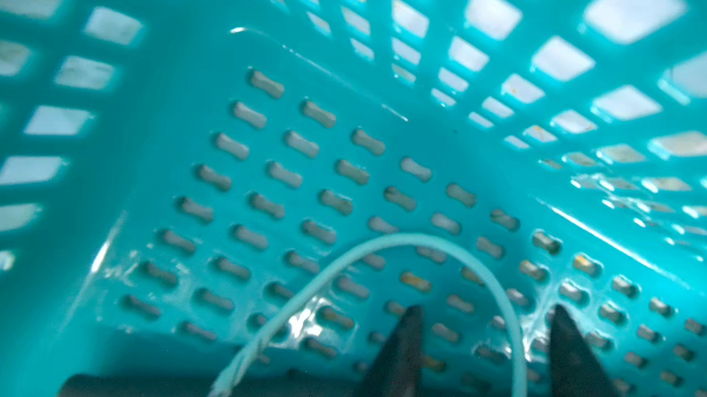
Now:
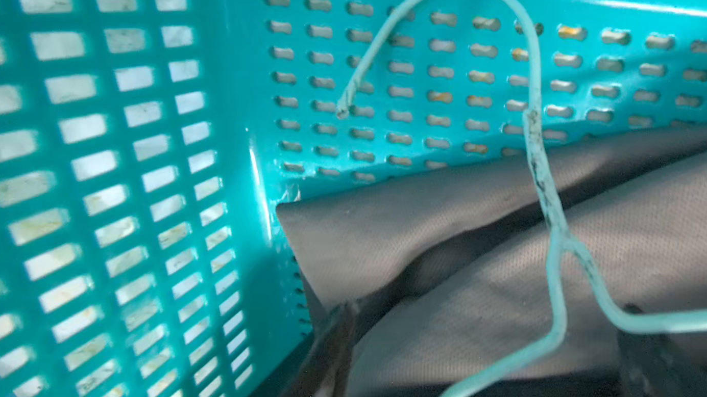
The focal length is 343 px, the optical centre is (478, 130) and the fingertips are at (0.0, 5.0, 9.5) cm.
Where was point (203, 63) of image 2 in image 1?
[96, 122]
